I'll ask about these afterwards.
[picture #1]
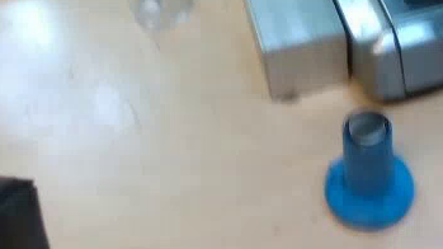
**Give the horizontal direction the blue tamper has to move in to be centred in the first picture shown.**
left

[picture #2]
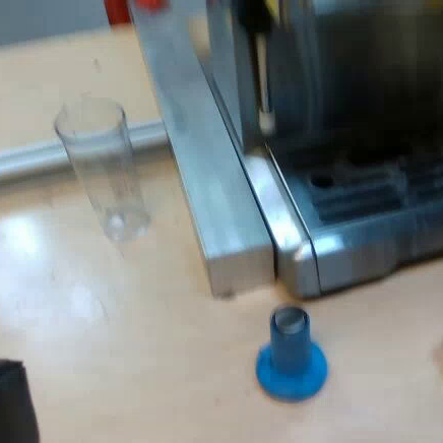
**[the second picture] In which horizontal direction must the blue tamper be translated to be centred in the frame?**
left

